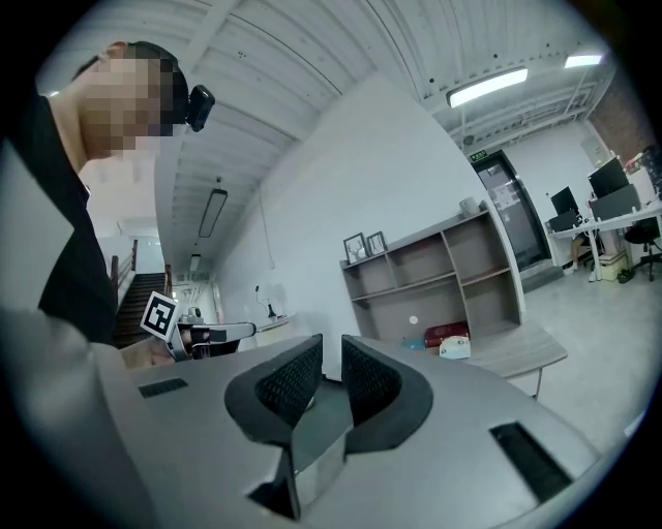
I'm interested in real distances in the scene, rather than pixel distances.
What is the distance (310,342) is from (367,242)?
38.60 inches

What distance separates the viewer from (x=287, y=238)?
5.209ft

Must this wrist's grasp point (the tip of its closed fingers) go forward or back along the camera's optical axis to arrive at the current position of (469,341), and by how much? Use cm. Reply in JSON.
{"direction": "forward", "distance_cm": 37.2}

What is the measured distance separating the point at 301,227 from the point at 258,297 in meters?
0.871

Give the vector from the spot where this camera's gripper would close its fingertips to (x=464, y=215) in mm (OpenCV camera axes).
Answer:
(661, -281, 504)

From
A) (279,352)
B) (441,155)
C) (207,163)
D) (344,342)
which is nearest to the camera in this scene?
(279,352)

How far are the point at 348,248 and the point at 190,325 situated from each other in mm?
994

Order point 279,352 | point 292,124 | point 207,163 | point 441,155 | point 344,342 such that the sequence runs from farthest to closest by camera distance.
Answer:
point 207,163 > point 292,124 > point 441,155 > point 344,342 > point 279,352

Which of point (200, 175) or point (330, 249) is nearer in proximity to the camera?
point (330, 249)

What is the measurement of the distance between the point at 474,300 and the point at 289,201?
1.724 m

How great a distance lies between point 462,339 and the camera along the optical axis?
486 mm

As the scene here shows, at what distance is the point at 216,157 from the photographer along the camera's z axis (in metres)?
1.359

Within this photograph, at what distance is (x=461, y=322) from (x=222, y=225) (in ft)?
11.595

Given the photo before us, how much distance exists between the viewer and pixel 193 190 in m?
1.605

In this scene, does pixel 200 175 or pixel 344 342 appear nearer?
pixel 344 342

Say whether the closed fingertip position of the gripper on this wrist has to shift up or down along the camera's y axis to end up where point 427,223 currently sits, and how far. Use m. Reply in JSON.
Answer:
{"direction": "up", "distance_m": 0.271}

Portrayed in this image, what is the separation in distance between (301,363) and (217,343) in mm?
229

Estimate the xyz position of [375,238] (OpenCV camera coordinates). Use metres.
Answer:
(0.292, -0.155, 0.988)

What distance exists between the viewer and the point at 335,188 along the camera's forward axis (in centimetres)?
118.4

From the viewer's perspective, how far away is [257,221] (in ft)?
6.597

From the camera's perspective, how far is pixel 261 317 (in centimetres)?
204.0

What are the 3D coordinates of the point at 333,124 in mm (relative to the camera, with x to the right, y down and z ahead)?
(24, -1271, 1168)

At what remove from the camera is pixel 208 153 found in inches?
49.45

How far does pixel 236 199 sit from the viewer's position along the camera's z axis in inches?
84.89

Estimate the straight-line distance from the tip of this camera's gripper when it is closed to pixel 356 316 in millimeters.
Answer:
920

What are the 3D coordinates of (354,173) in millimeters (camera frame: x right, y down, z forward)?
(174, -667, 1072)

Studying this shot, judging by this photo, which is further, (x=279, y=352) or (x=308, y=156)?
(x=308, y=156)
